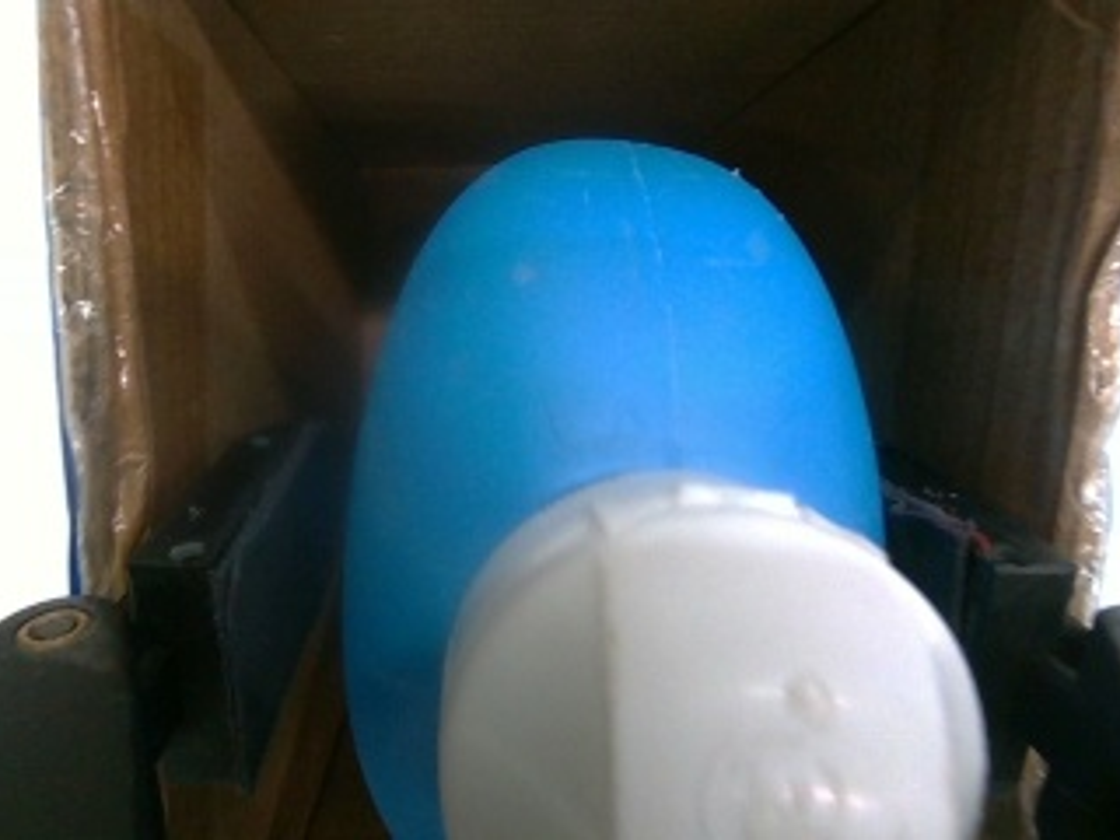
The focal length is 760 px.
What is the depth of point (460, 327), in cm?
7.5
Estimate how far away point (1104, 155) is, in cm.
7.0
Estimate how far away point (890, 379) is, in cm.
9.8
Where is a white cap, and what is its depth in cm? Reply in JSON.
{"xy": [708, 687], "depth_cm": 5.3}
